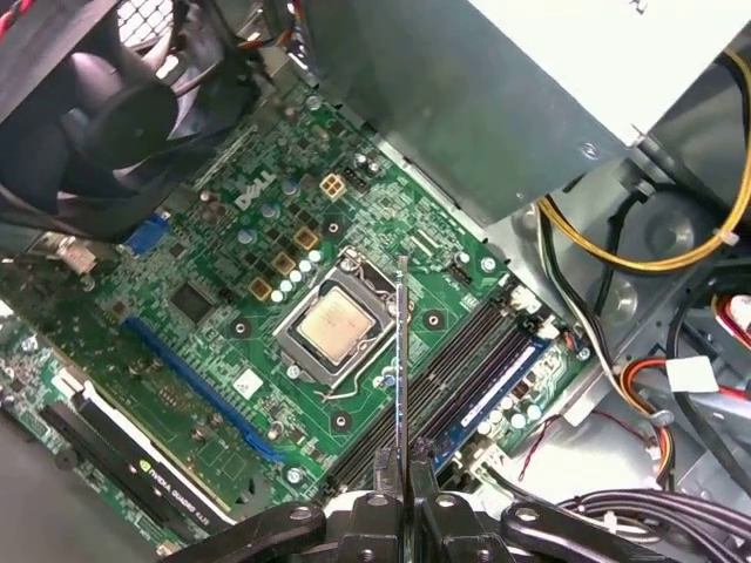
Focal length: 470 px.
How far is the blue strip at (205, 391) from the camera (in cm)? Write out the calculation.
Real span ~ 10.8 cm
Edges: (128, 318), (277, 460)
Apparent span = sqrt((277 - 128)**2 + (460 - 318)**2) = 206 px
Depth = focal length * real span / apparent span = 470 * 10.8 / 206 = 24.6 cm
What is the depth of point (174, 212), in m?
0.255
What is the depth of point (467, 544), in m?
0.085
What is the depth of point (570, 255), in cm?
27.0
